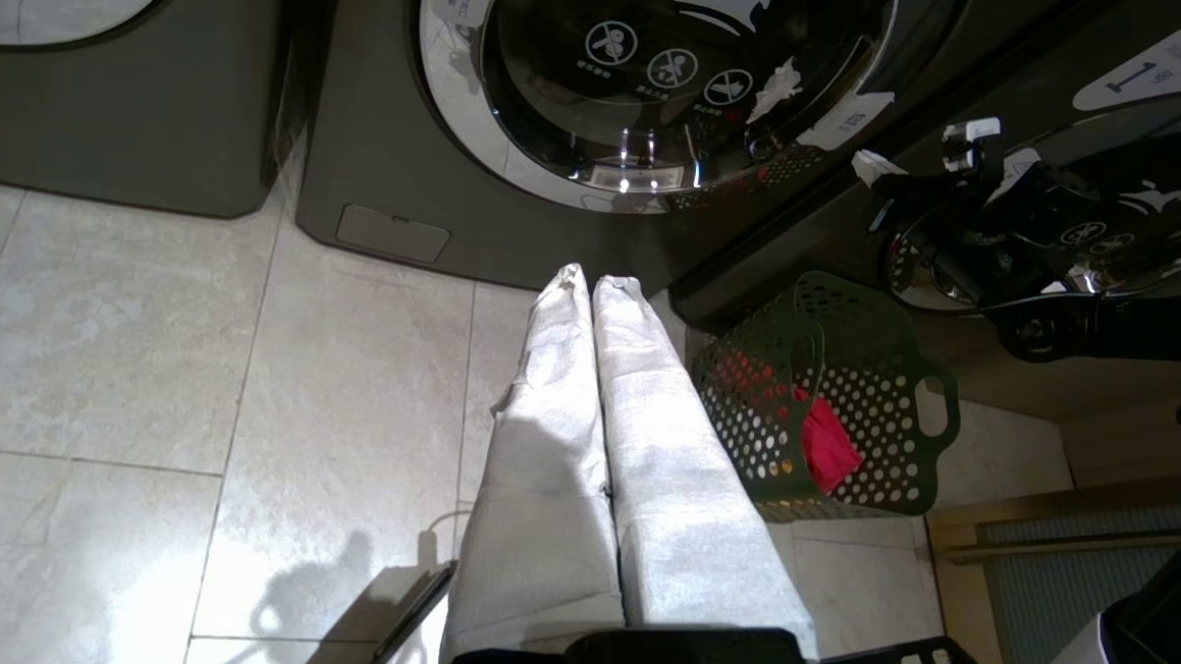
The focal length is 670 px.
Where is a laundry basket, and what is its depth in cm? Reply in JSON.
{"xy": [843, 362], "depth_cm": 123.6}
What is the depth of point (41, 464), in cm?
84.6
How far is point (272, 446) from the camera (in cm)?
95.8
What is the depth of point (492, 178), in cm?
88.7
